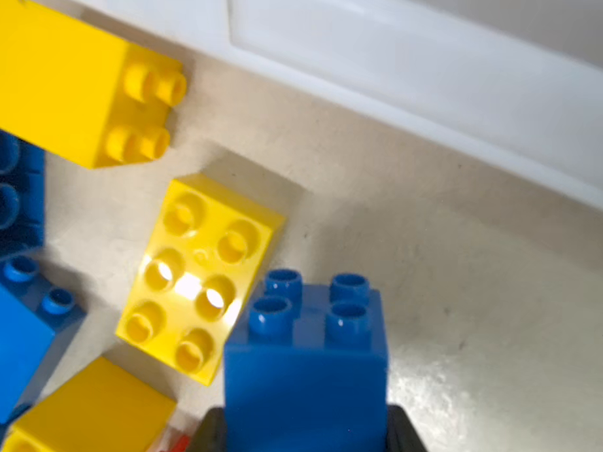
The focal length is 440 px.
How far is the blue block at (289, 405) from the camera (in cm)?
8.5
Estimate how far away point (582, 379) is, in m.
0.13
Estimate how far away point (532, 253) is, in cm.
12.7
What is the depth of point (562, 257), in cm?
12.6
